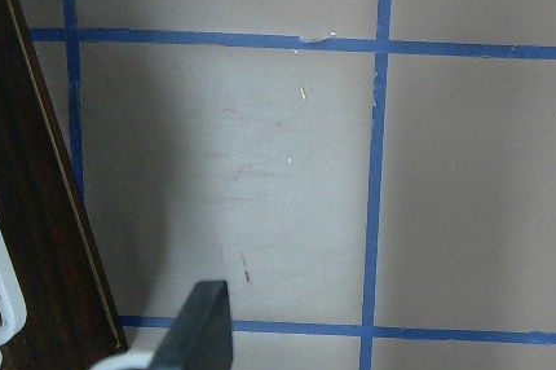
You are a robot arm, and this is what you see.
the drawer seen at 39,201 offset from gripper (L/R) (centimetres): left 25
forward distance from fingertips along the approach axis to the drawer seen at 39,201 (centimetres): 26
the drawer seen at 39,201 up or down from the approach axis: down
